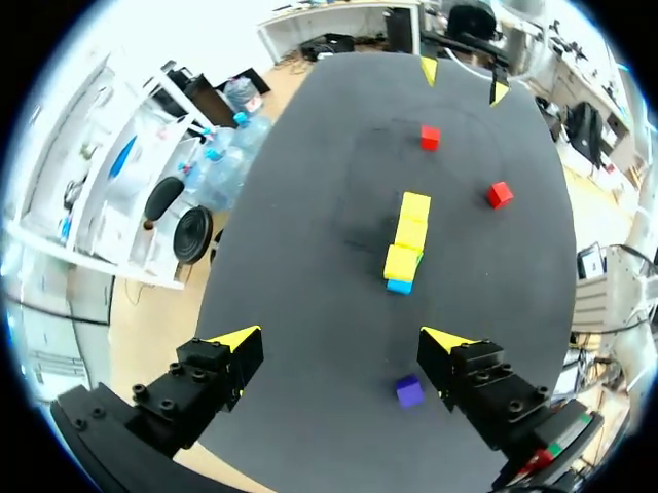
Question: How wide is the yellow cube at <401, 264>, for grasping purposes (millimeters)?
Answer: 31 mm

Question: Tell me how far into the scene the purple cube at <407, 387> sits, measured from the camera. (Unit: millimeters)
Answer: 222 mm

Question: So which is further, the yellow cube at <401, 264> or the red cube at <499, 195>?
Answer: the red cube

